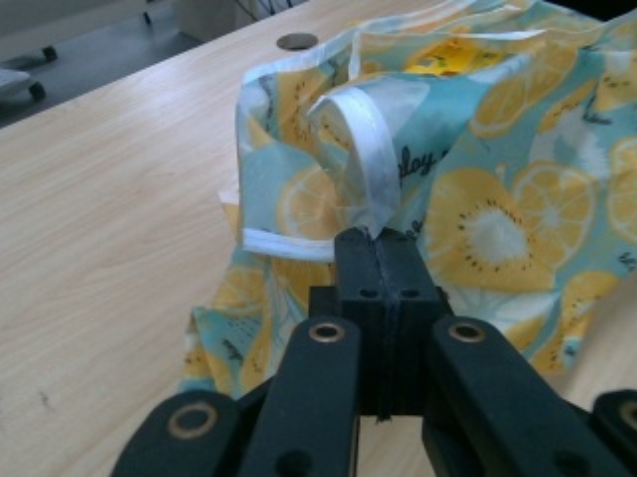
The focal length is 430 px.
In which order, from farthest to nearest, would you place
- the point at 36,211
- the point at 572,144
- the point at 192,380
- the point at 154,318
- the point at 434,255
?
the point at 36,211, the point at 154,318, the point at 192,380, the point at 572,144, the point at 434,255

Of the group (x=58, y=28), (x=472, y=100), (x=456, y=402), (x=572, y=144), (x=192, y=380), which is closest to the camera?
(x=456, y=402)

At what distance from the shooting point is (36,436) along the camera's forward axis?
215mm

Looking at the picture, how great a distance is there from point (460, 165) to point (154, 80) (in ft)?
1.349

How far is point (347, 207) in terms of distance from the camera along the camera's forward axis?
0.128 meters

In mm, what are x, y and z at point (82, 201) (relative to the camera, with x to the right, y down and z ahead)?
(-181, -28, 333)

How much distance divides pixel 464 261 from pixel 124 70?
1.908 m

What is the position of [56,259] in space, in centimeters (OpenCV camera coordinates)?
(-17.8, 1.4, 29.5)

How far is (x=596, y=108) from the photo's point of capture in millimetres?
186

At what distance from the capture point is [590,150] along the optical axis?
0.604ft

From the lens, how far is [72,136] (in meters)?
0.397

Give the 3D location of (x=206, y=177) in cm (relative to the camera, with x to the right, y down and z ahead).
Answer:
(-8.9, -4.8, 34.4)

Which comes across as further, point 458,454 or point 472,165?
point 472,165

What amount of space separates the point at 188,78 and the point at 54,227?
0.733 ft

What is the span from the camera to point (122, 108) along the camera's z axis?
425 mm

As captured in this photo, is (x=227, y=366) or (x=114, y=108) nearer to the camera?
(x=227, y=366)

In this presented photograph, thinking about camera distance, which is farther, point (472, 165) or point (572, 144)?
point (572, 144)

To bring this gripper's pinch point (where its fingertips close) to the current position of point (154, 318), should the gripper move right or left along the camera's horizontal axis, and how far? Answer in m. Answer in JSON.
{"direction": "left", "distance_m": 0.109}

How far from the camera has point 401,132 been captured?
0.393 ft

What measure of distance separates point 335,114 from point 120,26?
235.3 cm

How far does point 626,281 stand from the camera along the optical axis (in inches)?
10.01

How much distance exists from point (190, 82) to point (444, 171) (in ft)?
1.257

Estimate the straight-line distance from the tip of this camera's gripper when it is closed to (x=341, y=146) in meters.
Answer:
0.034

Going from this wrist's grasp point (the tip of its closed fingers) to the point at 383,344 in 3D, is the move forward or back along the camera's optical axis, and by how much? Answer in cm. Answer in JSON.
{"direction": "back", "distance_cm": 3.1}

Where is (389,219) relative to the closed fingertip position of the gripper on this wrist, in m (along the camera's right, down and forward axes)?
(0.009, -0.013, 0.012)

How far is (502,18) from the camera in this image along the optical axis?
182 millimetres

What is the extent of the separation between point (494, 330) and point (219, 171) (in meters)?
0.304
